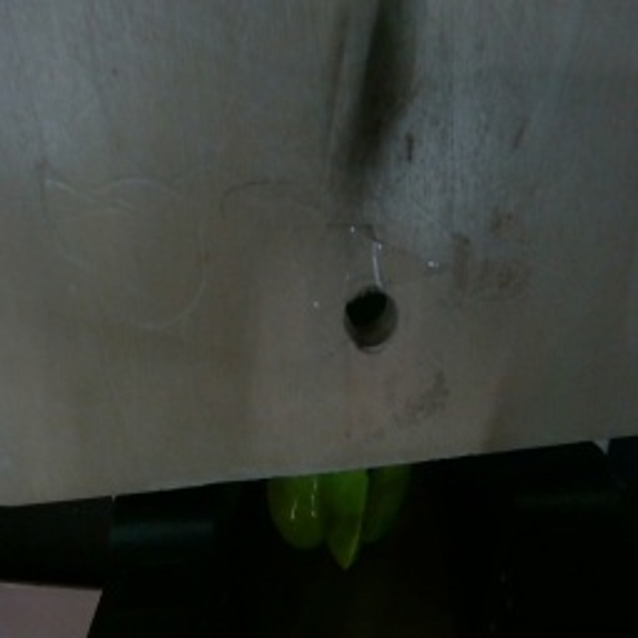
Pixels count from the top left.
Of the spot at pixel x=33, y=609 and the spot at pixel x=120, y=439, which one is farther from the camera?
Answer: spot at pixel x=33, y=609
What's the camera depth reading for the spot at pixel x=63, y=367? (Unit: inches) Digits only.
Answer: 2.5
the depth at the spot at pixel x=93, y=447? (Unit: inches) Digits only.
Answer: 2.7
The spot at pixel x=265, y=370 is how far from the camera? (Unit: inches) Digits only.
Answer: 2.6
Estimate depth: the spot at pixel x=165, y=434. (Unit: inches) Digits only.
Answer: 2.7
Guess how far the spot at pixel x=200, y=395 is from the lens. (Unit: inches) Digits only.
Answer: 2.6
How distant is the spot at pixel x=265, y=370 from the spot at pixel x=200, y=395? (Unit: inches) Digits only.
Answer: 0.5
